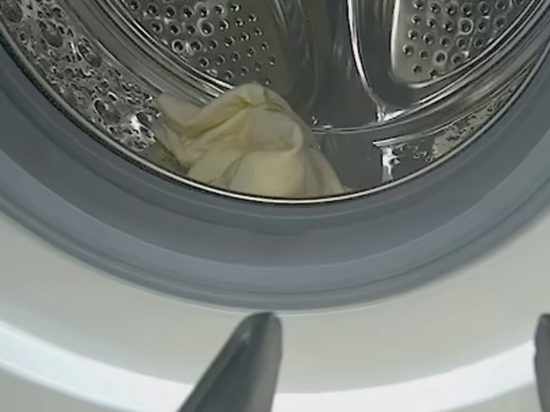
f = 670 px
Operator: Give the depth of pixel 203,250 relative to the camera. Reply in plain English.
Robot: I'd estimate 35.3 cm.
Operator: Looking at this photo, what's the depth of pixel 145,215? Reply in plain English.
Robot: Depth: 36.0 cm.
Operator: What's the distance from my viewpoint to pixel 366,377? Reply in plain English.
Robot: 37.9 cm or so.
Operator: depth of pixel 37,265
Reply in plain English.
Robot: The camera is 35.5 cm from pixel 37,265.
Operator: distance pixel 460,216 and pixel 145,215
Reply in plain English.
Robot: I get 16.1 cm.
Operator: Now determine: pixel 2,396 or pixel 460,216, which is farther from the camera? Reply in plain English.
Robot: Pixel 2,396, I'd say.
